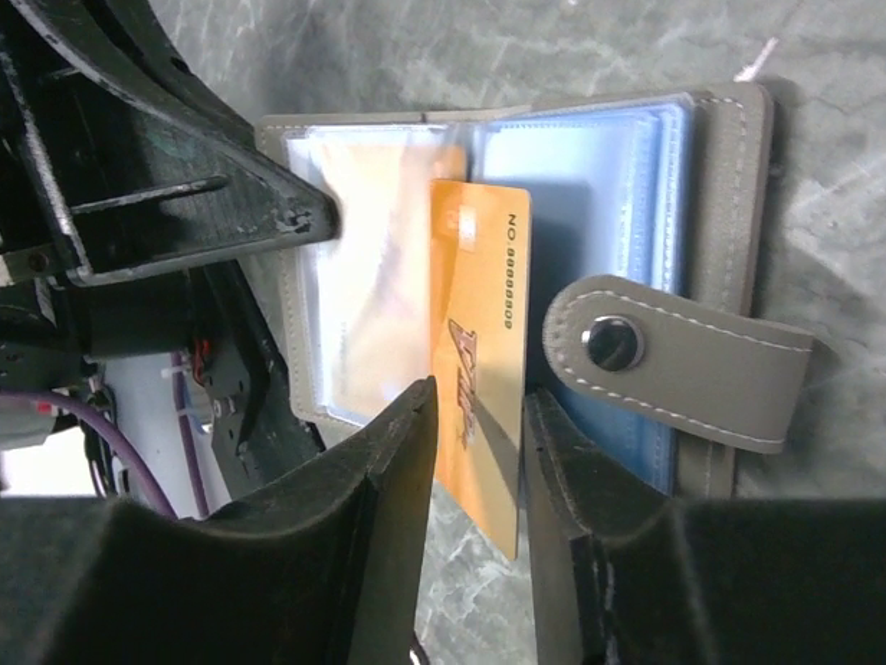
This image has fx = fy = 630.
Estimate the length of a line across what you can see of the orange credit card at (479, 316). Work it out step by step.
Real size ≈ 8.2 cm
Edge pixels: (476, 522), (481, 184)
Size in the image = √((481 − 476)² + (522 − 184)²) = 338 px
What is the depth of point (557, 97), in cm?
14.9
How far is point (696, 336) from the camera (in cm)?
9.9
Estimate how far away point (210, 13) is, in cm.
34.0
